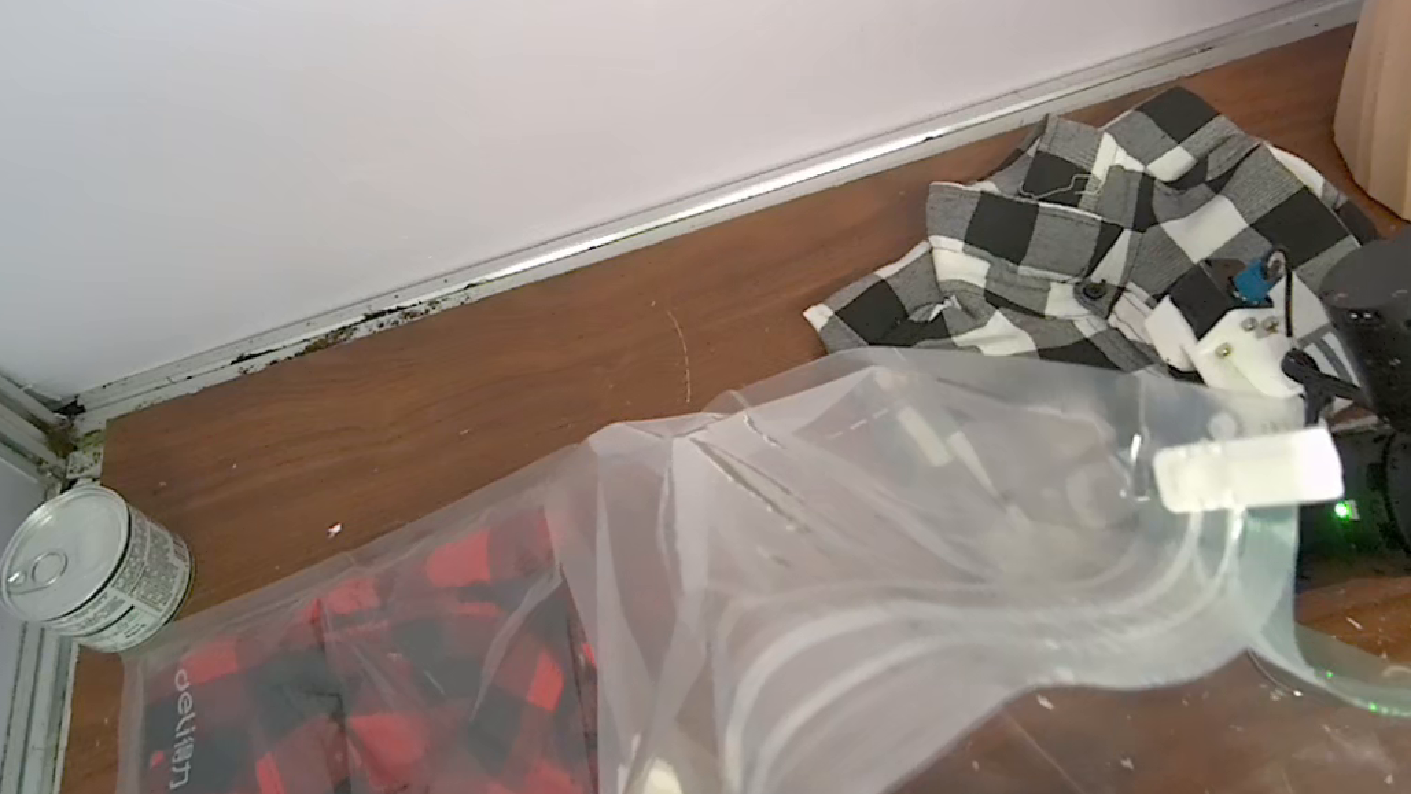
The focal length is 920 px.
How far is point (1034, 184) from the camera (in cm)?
60.7
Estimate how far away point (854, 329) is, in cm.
58.4
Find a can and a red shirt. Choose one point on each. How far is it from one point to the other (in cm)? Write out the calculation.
Can: at (95, 566), depth ≈ 51.4 cm
Red shirt: at (339, 782), depth ≈ 48.2 cm
Offset across the image ≈ 17.9 cm
Depth offset = 51.4 − 48.2 = 3.2 cm
Total distance = √(offset across the image² + depth offset²) = √(17.9² + 3.2²) = 18.2 cm
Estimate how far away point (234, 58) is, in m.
0.509
